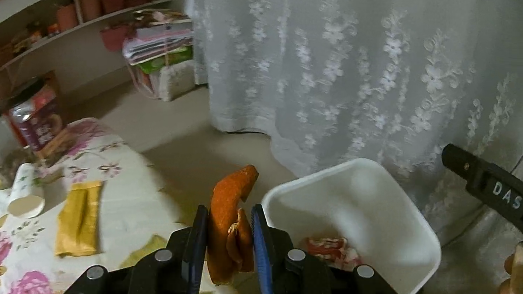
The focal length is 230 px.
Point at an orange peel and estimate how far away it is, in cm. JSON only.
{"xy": [229, 208], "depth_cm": 10.8}
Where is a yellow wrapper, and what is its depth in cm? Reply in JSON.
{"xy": [79, 219], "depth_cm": 26.0}
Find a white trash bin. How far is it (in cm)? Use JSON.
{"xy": [415, 219], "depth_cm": 24.5}
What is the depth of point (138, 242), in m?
0.250
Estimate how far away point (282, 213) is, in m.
0.327
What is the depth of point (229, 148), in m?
0.743
